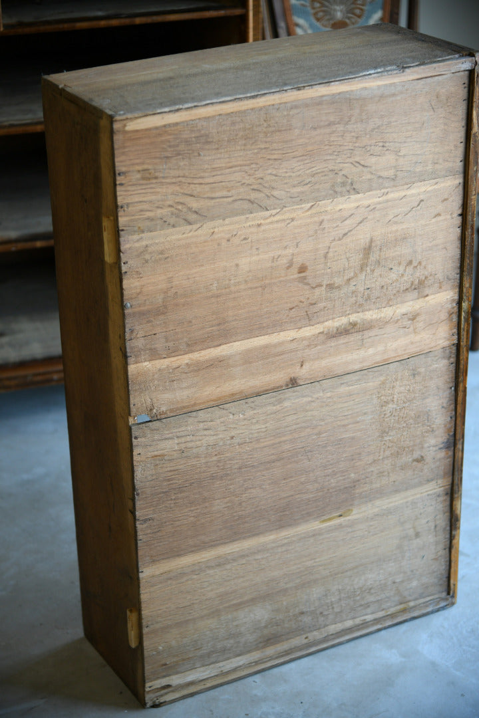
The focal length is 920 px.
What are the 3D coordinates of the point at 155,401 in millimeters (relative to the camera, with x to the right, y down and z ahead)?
(-139, 71, 1522)

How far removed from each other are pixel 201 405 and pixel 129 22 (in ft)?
4.12

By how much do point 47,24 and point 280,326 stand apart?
4.01 feet

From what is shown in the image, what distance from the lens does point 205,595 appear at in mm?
1685

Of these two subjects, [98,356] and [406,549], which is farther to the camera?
[406,549]

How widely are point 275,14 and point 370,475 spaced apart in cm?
178

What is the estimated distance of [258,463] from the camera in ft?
5.45

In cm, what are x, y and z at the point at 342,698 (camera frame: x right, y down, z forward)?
(19, 63, 172)

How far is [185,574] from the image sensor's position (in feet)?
5.42

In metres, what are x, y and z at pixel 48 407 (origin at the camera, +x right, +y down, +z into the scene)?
(-0.58, 0.15, 2.83)

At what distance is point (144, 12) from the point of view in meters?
2.40

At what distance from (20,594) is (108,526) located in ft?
1.55

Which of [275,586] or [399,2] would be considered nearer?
[275,586]

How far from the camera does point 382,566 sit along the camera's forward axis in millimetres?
1855

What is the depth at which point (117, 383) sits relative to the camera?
152cm

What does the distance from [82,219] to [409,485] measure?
2.70 ft

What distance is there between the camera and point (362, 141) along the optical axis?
5.03ft

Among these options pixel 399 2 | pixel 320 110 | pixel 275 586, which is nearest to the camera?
pixel 320 110

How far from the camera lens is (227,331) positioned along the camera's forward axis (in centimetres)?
154

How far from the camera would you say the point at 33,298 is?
2734 millimetres

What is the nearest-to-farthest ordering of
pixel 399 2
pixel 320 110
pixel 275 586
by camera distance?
pixel 320 110
pixel 275 586
pixel 399 2

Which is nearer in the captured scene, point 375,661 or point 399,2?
point 375,661

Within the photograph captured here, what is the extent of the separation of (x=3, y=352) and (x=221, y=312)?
1268 mm
